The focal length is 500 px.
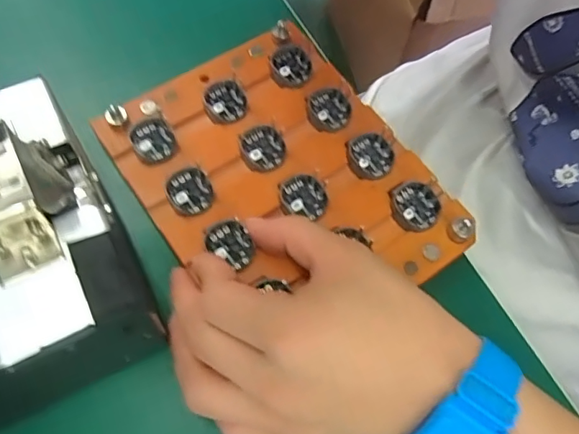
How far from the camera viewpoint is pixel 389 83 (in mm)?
489

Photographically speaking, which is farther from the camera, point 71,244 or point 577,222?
point 577,222

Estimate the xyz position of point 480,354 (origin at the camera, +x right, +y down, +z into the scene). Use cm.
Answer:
(8.2, 5.9, 21.8)

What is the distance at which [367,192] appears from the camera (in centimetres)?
29.4

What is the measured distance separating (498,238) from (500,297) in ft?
0.134

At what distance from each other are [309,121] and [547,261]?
0.635ft

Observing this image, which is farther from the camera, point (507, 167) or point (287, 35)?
point (507, 167)

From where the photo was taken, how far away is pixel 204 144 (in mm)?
297

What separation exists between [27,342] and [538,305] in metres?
0.314

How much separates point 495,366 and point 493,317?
53 millimetres

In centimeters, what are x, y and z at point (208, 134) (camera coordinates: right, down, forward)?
(-4.9, -5.0, 30.1)

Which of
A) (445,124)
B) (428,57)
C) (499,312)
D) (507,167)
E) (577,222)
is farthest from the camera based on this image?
(428,57)

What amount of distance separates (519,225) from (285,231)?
0.194 metres

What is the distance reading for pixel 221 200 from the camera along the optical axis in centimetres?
28.5

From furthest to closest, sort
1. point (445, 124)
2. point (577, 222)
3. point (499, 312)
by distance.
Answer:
point (445, 124)
point (577, 222)
point (499, 312)

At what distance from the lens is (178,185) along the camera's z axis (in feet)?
0.927

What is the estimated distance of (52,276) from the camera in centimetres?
19.6

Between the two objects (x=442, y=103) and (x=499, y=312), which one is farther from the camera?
(x=442, y=103)

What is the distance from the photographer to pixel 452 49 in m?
0.466

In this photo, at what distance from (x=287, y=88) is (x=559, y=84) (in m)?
0.165

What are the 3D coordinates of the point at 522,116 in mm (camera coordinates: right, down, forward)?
(155, -68, 336)

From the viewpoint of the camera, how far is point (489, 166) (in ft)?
1.207

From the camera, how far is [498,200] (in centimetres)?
36.3
